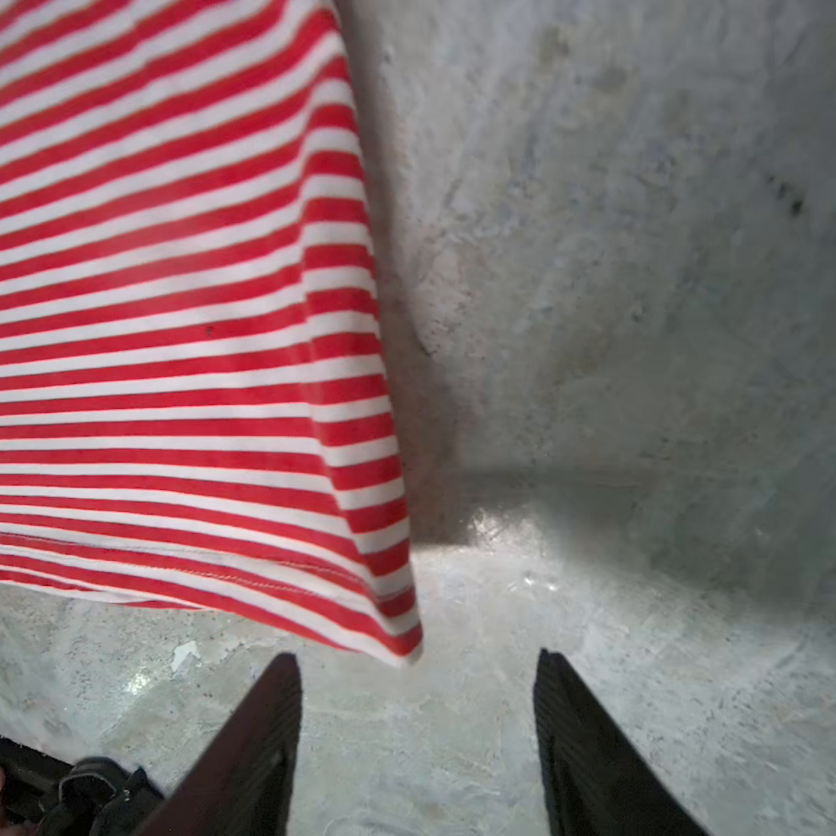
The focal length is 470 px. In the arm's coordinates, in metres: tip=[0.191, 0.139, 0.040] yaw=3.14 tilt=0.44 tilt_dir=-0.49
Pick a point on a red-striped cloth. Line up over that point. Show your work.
Red-striped cloth: pixel (55, 323)
Spot straight below the gripper: (464, 566)
Offset right in the image ≈ -0.149 m
Offset up in the image ≈ 0.058 m
Image right, in the arm's axes = (cos(yaw), sin(yaw)) = (cos(3.14), sin(3.14)) = (-1.000, 0.002)
Image up, in the arm's axes = (-sin(yaw), cos(yaw)) = (-0.002, -1.000)
Move = offset right * image right + offset up * image up = -0.149 * (-1.000, 0.002) + 0.058 * (-0.002, -1.000) = (0.149, -0.058) m
Target = tip + move = (0.191, 0.139) + (0.149, -0.058) = (0.340, 0.081) m
Length of the move = sqrt(0.149^2 + (-0.058)^2) = 0.160 m
Lined up before the move (within 0.02 m)? 0.160 >= 0.02, so no
